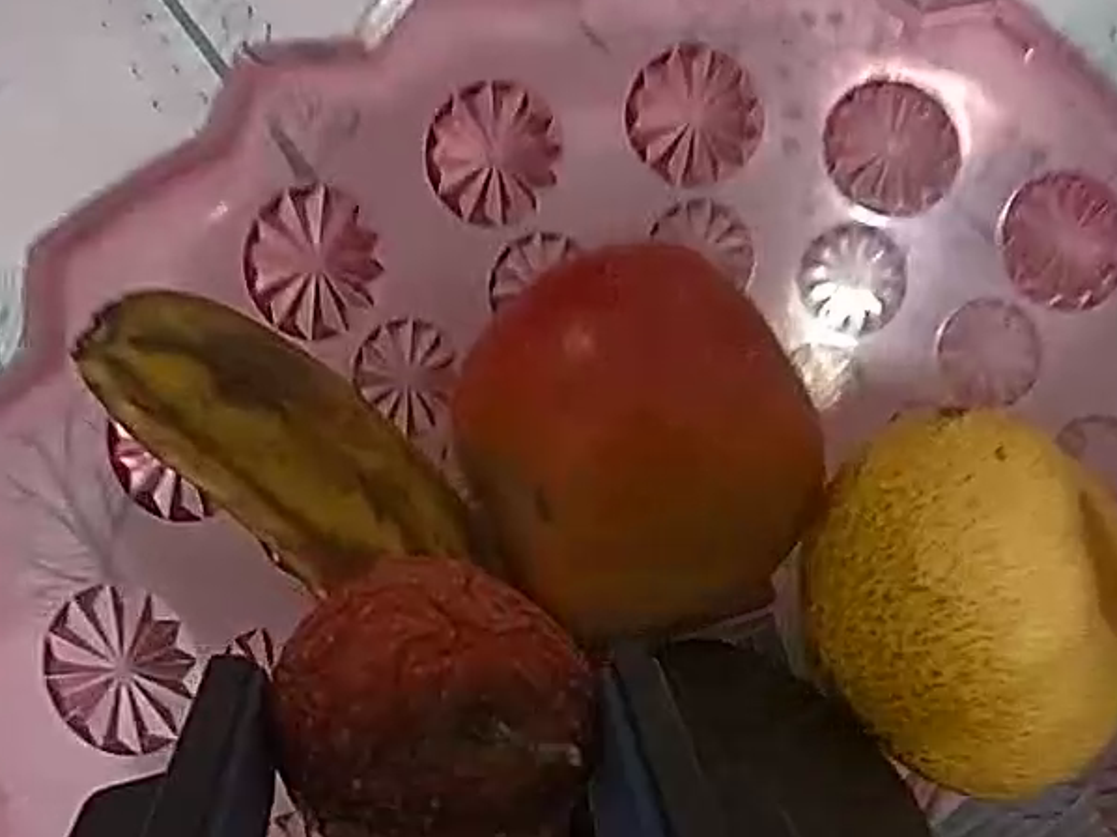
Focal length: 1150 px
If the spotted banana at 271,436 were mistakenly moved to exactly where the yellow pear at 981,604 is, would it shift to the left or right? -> Right.
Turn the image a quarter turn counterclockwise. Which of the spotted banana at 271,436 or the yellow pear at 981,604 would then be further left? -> The spotted banana.
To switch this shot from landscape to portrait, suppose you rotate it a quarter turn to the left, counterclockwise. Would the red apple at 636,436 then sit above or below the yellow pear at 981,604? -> Below.
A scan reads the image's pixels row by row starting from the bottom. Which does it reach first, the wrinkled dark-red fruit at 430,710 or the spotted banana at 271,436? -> The wrinkled dark-red fruit.
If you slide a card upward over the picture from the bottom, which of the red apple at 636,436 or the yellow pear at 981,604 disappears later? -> The red apple.
